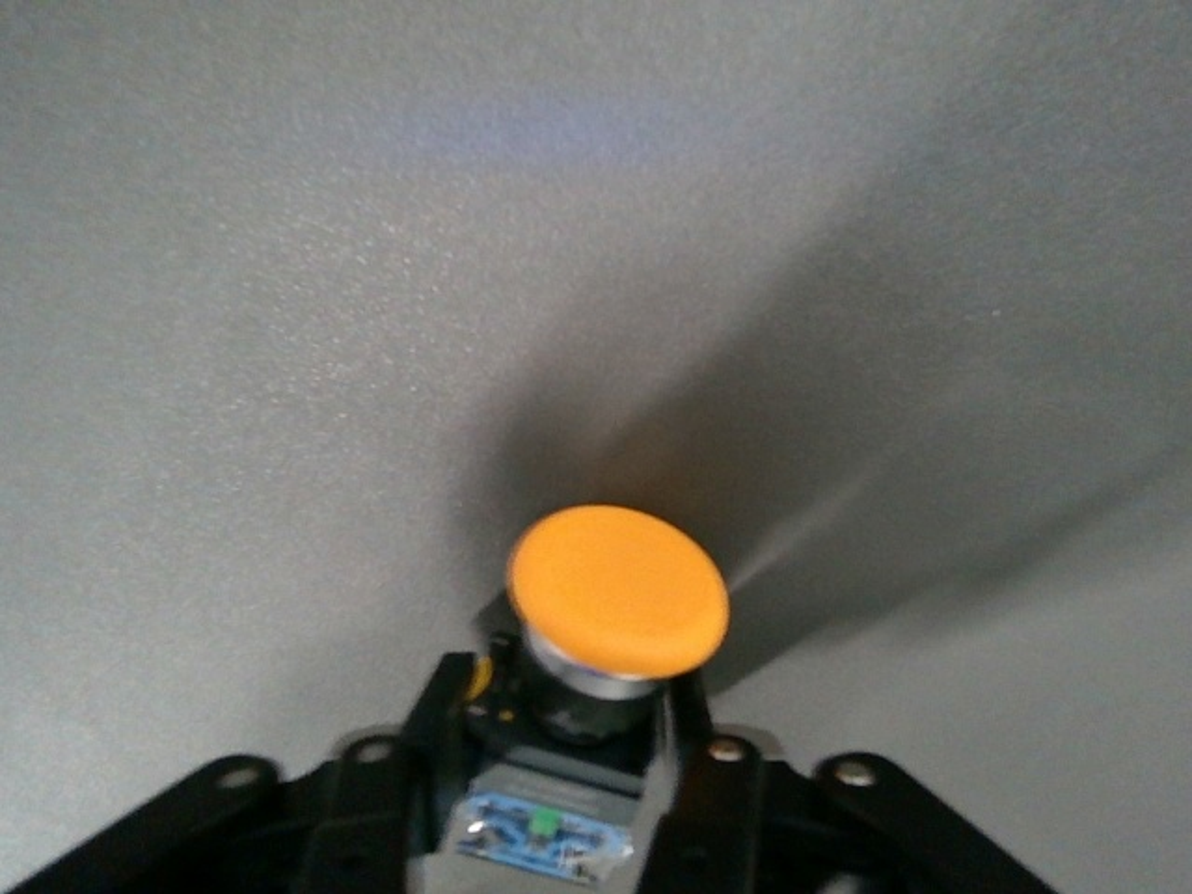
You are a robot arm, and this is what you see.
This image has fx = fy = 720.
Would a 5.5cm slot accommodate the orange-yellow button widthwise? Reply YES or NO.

YES

